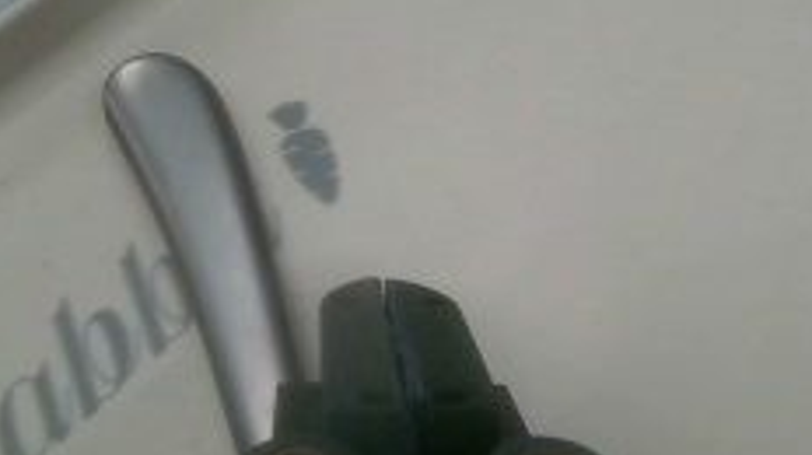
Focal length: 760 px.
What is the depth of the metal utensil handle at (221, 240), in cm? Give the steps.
Actual size ≈ 1.4 cm
Opposite edges: (177, 259), (261, 225)
Apparent size = √((261 − 177)² + (259 − 225)²) = 91 px
Distance from the camera = focal length × actual size ÷ apparent size = 760 × 1.4 ÷ 91 = 11.7 cm
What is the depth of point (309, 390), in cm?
8.6
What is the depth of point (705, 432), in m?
0.113
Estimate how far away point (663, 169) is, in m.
0.128
